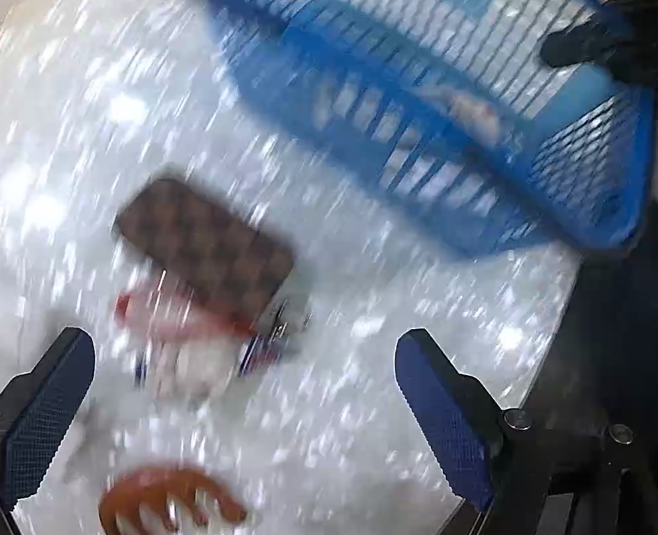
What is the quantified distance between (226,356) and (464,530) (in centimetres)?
21.0

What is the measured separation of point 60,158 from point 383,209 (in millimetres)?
234

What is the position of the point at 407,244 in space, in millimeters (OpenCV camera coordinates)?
(52, -14, 265)

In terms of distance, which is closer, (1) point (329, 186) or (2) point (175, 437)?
(2) point (175, 437)

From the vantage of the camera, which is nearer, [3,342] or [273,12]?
[273,12]

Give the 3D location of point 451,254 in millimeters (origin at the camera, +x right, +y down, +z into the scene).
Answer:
(83, -7, 268)

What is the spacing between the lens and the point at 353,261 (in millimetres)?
259

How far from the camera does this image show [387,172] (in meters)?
0.23

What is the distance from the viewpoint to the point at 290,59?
16.7cm

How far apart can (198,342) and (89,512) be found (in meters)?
0.15

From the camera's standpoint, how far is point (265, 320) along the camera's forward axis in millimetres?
224

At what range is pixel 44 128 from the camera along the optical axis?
0.25m

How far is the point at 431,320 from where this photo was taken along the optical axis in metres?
0.26

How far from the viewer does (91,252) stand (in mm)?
237

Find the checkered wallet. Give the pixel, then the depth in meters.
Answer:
(204, 249), 0.219 meters

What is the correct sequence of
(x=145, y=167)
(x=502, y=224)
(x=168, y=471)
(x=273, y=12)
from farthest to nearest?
(x=145, y=167), (x=168, y=471), (x=502, y=224), (x=273, y=12)

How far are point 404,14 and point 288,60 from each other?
17.1cm

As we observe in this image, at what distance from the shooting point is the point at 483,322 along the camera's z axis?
263 mm
